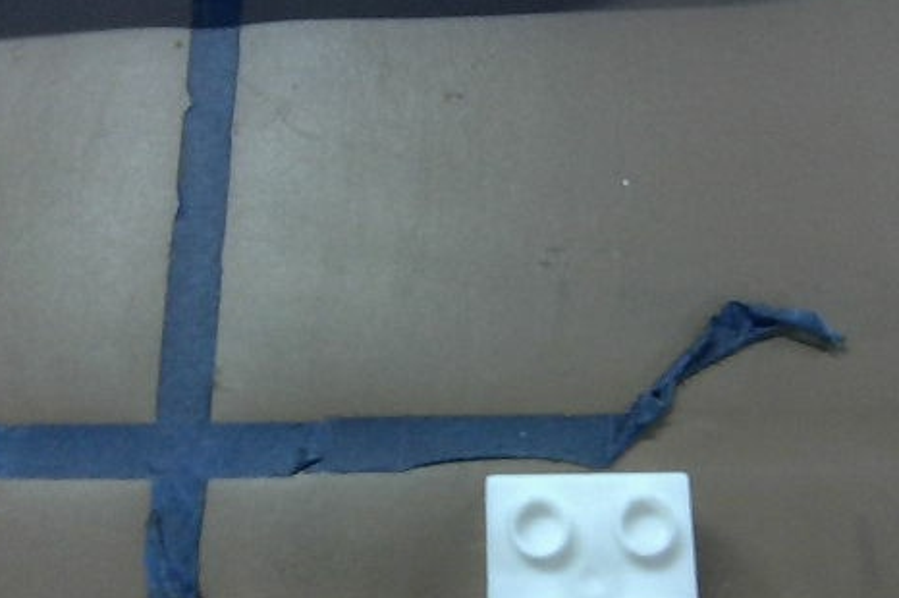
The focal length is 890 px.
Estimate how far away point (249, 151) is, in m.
0.178
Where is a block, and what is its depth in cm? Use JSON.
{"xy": [593, 573], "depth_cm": 13.5}
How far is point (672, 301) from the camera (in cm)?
16.8
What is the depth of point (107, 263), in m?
0.172
